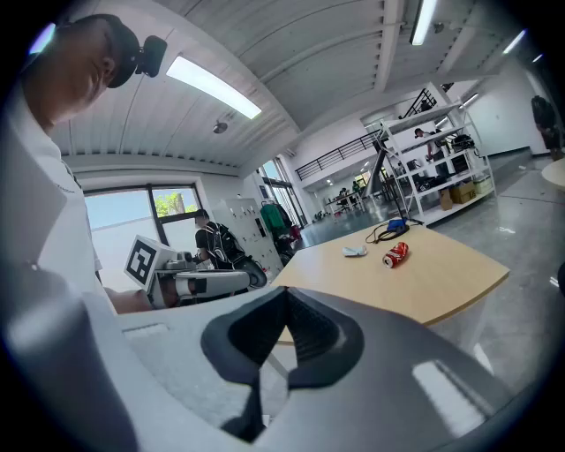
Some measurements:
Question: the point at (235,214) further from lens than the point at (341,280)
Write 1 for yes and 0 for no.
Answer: 1

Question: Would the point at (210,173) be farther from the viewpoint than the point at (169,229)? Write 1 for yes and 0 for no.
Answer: 1

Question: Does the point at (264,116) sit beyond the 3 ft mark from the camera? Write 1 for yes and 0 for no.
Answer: 1

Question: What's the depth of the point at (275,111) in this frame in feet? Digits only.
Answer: 6.0

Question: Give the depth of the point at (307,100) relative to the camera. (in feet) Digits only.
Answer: 5.7

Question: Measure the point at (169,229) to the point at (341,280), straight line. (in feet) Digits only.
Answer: 8.1

